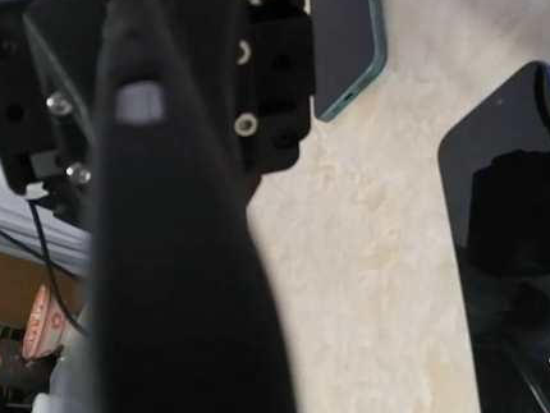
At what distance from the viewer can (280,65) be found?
19.7 centimetres

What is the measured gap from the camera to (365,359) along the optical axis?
0.317m

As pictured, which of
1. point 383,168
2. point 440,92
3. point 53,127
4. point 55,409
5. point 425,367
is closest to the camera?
point 53,127

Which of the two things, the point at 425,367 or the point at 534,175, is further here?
the point at 425,367

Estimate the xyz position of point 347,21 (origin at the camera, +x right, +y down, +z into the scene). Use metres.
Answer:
(0.049, -0.126, 0.437)

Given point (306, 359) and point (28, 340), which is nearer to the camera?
point (306, 359)

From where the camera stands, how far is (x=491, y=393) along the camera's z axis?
231mm

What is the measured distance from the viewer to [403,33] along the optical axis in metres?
0.385

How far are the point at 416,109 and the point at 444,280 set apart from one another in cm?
10.7

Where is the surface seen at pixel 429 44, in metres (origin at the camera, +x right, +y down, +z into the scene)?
(0.086, -0.091, 0.358)

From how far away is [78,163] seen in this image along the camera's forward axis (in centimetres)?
17.0

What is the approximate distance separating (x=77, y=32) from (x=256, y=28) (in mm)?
58

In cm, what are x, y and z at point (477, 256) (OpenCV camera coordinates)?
(8.3, 2.0, 26.2)

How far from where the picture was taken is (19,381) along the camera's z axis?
0.966 metres

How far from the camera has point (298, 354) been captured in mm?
371

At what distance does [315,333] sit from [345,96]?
15.1 centimetres

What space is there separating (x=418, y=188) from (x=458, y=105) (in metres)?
0.046

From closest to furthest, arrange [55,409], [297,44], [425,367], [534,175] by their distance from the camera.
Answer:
[297,44], [534,175], [425,367], [55,409]

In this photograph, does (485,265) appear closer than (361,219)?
Yes

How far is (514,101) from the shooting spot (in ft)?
0.881

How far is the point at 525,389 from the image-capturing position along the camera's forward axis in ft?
0.714

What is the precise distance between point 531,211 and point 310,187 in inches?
7.83

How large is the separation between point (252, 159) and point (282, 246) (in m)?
0.254
